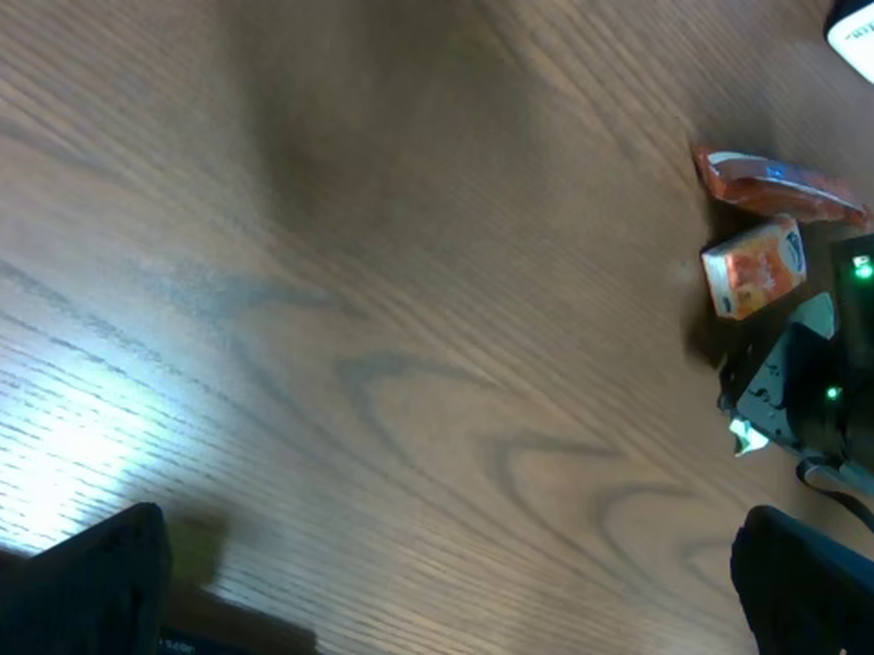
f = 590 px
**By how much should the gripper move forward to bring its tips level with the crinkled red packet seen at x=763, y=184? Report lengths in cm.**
34.6

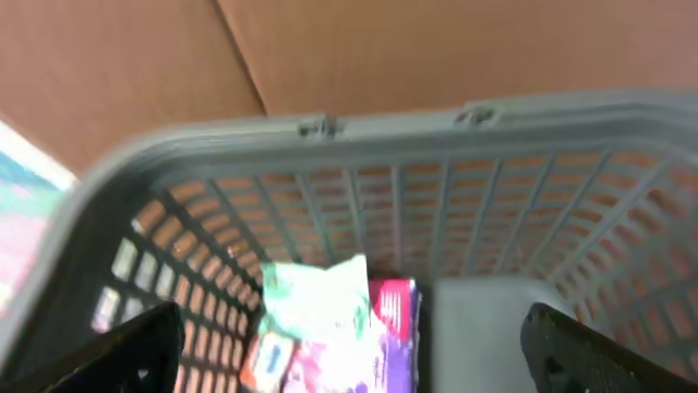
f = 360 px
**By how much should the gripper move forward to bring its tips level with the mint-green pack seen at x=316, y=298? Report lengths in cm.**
19.8

